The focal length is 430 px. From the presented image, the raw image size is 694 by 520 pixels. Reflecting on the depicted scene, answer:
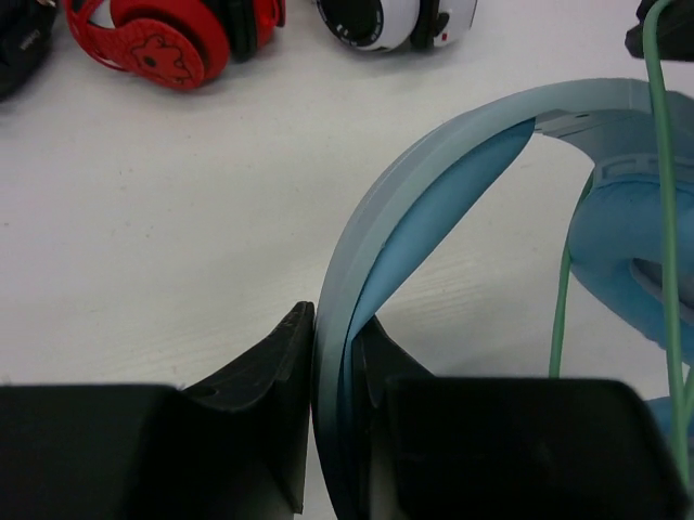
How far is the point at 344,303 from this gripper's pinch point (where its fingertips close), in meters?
0.05

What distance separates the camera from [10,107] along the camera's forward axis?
1.099ft

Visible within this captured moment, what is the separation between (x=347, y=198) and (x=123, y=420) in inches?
12.47

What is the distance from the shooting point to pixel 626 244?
148mm

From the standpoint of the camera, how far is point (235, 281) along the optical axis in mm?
312

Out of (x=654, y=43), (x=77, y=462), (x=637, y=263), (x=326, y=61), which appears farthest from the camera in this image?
(x=326, y=61)

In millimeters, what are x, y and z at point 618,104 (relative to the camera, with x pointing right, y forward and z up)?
(74, 115, 44)

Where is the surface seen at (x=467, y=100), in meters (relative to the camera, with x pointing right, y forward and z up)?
(0.108, 0.385, 0.151)

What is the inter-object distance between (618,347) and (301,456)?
1.027ft

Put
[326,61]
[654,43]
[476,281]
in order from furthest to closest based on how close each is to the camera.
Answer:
[326,61] → [476,281] → [654,43]

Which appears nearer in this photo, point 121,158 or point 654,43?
point 654,43

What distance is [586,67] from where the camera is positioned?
413 mm

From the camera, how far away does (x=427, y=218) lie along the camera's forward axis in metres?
0.11

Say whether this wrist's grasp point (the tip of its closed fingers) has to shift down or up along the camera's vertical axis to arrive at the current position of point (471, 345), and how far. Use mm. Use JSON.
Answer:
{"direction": "down", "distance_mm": 43}

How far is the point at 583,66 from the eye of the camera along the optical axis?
16.26 inches

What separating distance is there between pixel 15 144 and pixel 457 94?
0.37 metres

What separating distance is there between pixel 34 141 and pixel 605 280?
0.40 metres

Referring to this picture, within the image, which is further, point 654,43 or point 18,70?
point 18,70

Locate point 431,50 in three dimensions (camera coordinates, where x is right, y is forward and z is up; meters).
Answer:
(0.077, 0.398, 0.204)

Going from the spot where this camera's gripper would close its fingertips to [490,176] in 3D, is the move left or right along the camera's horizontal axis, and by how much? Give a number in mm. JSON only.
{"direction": "right", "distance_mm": 43}

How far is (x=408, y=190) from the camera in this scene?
10.3 cm

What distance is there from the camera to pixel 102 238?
31.1 cm

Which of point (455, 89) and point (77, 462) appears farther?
point (455, 89)

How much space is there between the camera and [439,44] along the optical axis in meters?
0.37

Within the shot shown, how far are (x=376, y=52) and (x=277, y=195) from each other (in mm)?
173

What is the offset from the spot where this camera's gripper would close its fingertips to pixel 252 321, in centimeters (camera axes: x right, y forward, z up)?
(-6.4, 15.5, -2.4)

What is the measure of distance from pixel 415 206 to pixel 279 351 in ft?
0.16
